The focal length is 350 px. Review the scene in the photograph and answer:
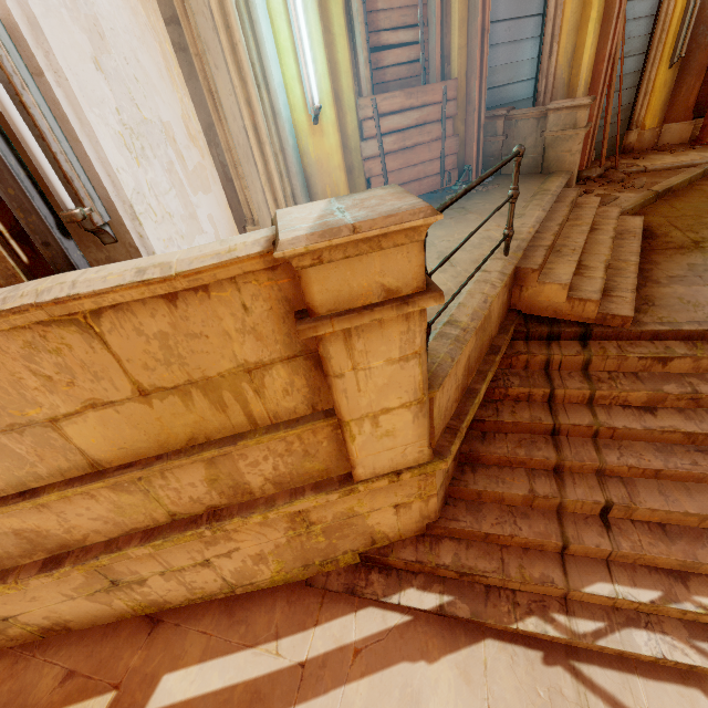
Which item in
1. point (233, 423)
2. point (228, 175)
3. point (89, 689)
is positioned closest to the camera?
point (233, 423)

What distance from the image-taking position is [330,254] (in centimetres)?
160

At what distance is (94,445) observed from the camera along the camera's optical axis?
2.09 m

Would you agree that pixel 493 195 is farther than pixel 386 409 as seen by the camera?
Yes

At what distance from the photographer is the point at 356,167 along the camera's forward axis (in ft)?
17.6

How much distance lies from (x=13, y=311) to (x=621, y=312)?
15.1 ft

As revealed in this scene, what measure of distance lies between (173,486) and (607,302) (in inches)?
171

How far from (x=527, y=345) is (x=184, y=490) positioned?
3.47 m

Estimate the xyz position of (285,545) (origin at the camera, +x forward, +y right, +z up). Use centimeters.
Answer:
(309, -59, -168)

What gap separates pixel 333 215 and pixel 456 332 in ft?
4.83

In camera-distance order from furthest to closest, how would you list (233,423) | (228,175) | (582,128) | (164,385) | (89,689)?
(582,128), (228,175), (89,689), (233,423), (164,385)

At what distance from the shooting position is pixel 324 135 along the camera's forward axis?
4.73m

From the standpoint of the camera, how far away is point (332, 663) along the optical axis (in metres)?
2.97

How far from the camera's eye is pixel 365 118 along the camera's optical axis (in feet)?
17.1

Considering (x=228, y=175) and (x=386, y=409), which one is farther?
(x=228, y=175)

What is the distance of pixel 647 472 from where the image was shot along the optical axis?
3.13m

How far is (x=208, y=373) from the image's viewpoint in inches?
77.7

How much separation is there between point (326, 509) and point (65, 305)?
2.26m

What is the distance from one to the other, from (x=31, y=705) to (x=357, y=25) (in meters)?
7.64

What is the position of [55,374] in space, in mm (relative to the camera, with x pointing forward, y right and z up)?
(1794, -1511, -104)

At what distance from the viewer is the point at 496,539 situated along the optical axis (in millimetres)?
3264

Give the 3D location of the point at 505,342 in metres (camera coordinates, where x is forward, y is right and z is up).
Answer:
(3.64, 1.55, 0.12)

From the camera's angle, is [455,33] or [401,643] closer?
[401,643]
